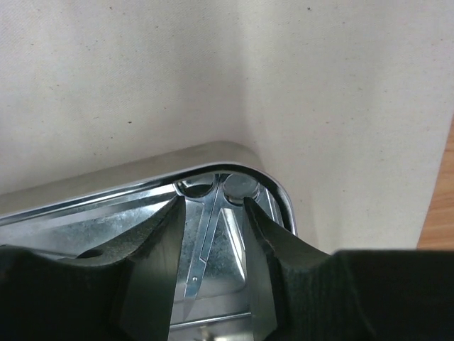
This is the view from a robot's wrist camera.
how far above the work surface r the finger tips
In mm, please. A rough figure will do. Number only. 15
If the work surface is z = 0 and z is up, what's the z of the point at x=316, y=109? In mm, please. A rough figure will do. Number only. 0
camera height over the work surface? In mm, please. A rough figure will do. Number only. 140
